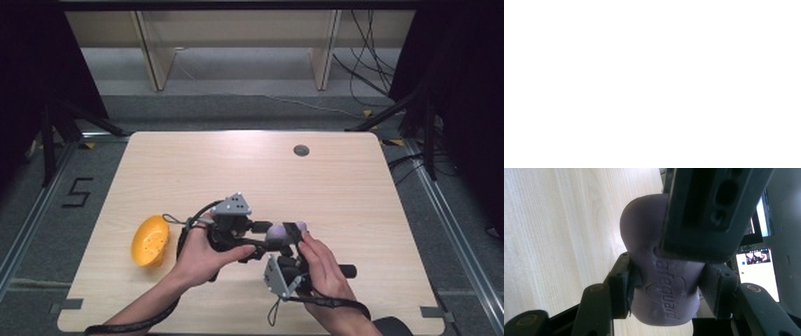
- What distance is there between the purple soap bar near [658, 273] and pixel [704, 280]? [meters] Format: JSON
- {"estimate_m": 0.028}
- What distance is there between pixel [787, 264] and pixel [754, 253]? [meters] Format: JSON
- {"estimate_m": 1.642}
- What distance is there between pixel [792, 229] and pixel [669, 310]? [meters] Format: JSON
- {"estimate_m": 3.033}
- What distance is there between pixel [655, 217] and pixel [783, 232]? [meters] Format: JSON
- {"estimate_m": 3.029}
